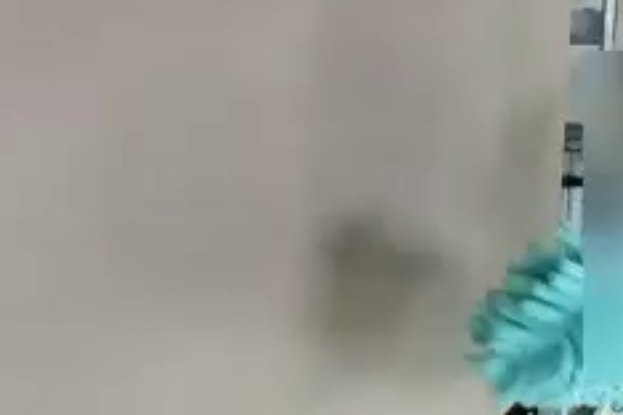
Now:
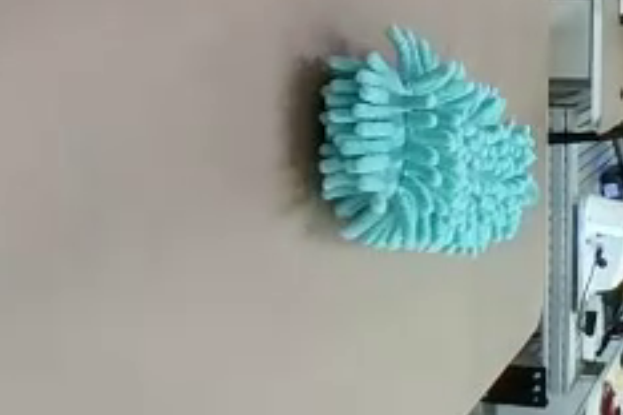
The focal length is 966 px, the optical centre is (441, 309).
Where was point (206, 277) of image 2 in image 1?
[253, 300]
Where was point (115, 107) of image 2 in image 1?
[183, 130]
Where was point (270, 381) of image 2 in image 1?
[303, 405]
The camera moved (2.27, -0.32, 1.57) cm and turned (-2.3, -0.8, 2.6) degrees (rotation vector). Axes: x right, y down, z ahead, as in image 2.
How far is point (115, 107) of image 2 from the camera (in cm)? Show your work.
Match in image 1: (183, 130)
Lens distortion: too large to triangulate
Estimated depth ≈ 32.9 cm
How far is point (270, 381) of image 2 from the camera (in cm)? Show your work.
Match in image 1: (303, 405)
Lens distortion: small
Corrected for the turn = (303, 405) rotated by (2.3, 0.8, -2.6) degrees = (321, 372)
Shift in x = 321 - 270 = 51 px
Pixels from centre = 321 - 441 = -120 px
Depth = (focal length × move right - pixels from centre × move ahead) / shift = (966 × 2.27 - (-120) × 1.57) / 51 = (2192.82 - (-188.4)) / 51 = 2381.22 / 51 = 46.7 cm
